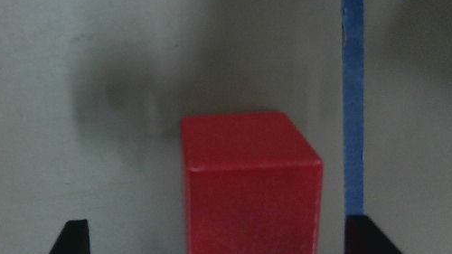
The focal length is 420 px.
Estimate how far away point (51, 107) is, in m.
0.189
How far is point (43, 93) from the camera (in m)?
0.187
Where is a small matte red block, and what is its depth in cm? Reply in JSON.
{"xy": [254, 172], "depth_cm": 14.7}
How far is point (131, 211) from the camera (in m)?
0.205
